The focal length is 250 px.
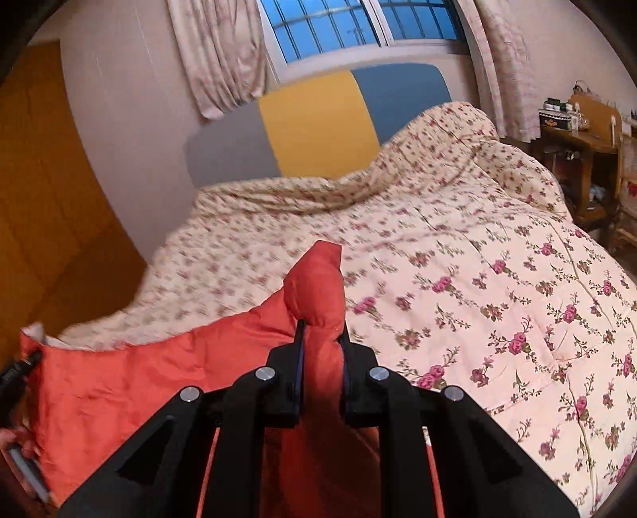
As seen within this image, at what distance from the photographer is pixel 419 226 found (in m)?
0.47

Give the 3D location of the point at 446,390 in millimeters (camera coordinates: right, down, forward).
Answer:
(41, 40, 64)

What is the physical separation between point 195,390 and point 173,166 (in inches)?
57.41

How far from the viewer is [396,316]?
0.26 metres

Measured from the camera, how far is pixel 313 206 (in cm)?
84.2

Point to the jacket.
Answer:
(132, 382)

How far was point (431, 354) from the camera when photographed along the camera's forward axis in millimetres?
209

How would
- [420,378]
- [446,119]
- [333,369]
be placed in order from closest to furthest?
[333,369]
[420,378]
[446,119]

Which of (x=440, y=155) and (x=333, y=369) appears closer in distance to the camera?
(x=333, y=369)

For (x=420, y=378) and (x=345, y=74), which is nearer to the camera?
(x=420, y=378)

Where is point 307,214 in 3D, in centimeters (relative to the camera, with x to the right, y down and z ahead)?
(-3.8, -18.6, 86.7)

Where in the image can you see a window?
[349,24]

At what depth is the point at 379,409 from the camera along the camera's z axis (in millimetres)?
64

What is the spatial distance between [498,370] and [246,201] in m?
0.90

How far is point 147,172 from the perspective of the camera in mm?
1141

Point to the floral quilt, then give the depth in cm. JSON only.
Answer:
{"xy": [497, 299], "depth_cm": 22.2}

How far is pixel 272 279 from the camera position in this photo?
1.245 ft

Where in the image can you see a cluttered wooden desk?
[580,136]

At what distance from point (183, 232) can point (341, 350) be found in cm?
85.6

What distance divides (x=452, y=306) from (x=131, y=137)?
1680 mm

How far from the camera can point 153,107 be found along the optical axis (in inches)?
35.50
